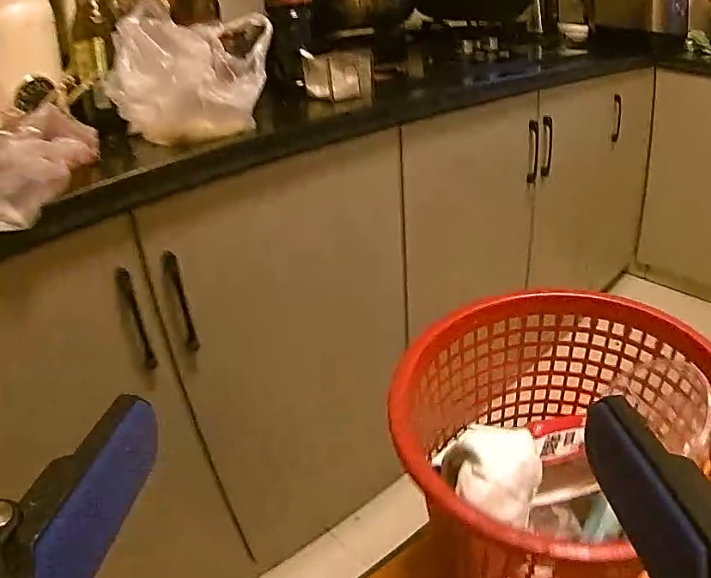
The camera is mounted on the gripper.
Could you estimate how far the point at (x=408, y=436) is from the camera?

25.1cm

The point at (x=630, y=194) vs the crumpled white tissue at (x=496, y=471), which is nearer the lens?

the crumpled white tissue at (x=496, y=471)

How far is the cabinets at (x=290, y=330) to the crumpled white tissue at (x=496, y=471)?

49.9cm

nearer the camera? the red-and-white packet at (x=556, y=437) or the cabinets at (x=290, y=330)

the red-and-white packet

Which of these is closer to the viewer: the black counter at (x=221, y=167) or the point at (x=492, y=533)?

the point at (x=492, y=533)

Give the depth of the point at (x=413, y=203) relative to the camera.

79.5cm

